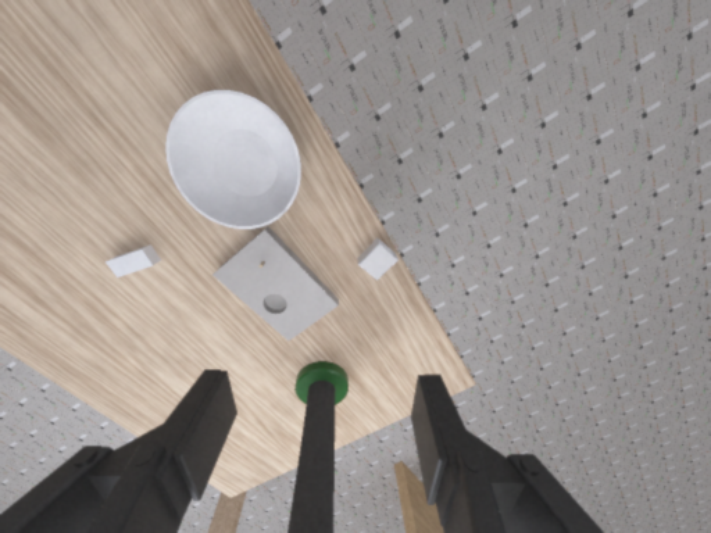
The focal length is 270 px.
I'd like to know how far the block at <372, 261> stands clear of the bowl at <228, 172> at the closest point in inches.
4.5
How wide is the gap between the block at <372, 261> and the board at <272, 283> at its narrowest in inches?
2.4
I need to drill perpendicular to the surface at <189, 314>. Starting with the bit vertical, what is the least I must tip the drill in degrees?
0
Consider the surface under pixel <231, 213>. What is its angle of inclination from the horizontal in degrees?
54
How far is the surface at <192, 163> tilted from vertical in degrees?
41
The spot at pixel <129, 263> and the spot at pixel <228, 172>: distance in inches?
6.9
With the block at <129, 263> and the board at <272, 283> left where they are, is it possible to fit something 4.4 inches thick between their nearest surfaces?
No.
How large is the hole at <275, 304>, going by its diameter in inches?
1.3
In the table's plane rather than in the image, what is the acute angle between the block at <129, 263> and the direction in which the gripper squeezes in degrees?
19
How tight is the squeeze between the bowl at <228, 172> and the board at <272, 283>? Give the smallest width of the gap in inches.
0.7
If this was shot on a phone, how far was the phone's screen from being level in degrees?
24
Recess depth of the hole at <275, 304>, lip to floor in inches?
0.4
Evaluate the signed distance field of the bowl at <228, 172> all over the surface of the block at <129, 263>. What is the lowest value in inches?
4.1
